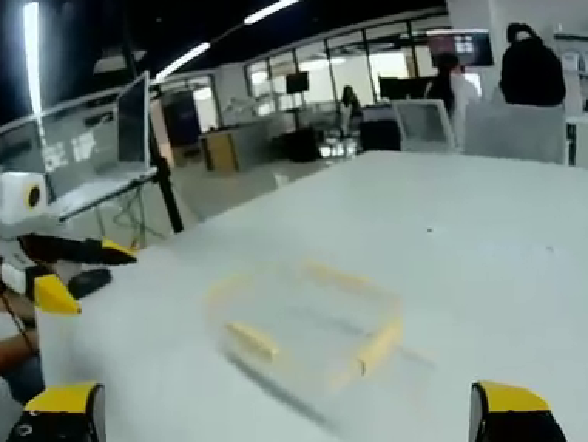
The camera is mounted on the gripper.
The spot at pixel (133, 379) or the spot at pixel (550, 373), farther from camera?
Answer:
The spot at pixel (133, 379).
I need the actual distance from the spot at pixel (202, 141) to the spot at pixel (519, 408), not the on-screen one. A rough figure will do. Say it as you would aloud.
Answer:
Five hundred fifty centimetres.
The spot at pixel (36, 70) or the spot at pixel (6, 215), which one's closer?
Answer:
The spot at pixel (6, 215).
How far is the spot at pixel (519, 408) from me, looking through this camera? A rough figure will do. Say it as you would aloud.
Answer:
Seven centimetres.
Compute the depth of the spot at pixel (70, 435) in camera coordinates. A rough figure will do. Say it as you would aloud.
Answer:
Six centimetres.
What distance separates the spot at pixel (202, 141) from the camera? A rough figure will do. Say it as you would aloud.
Answer:
Five hundred sixteen centimetres.
